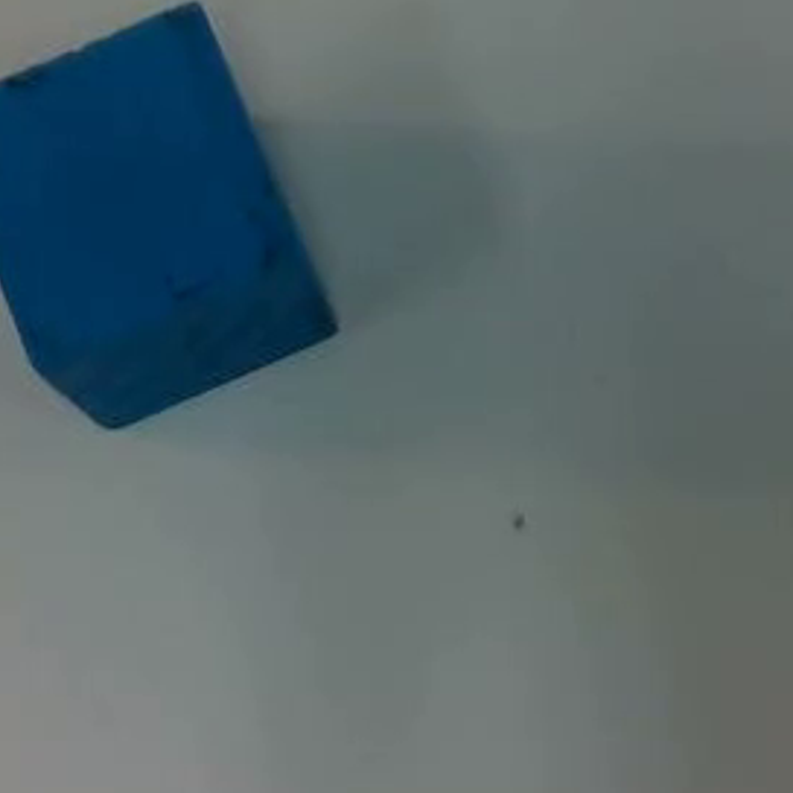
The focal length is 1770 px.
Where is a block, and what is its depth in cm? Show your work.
Location: (138, 214)
Opposite edges: (65, 55), (205, 391)
Apparent size = sqrt((205 - 65)**2 + (391 - 55)**2) = 364 px
Real size ~ 6.6 cm
Depth = focal length * real size / apparent size = 1770 * 6.6 / 364 = 32.1 cm
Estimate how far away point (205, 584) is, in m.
0.33
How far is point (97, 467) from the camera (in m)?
0.34
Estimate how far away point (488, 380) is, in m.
0.34
